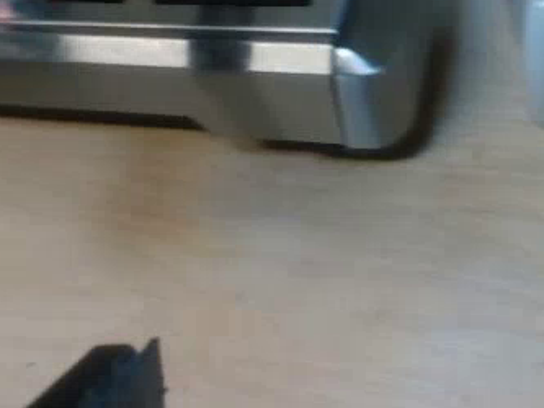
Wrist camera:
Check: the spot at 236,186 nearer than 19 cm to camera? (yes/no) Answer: no
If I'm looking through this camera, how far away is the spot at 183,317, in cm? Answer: 39.1 cm
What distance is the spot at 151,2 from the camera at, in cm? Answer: 39.7 cm
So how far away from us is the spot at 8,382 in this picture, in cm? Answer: 40.1 cm
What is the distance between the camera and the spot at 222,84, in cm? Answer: 38.2 cm
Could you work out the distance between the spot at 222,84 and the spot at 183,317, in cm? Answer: 9.1 cm
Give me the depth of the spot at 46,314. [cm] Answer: 41.1 cm
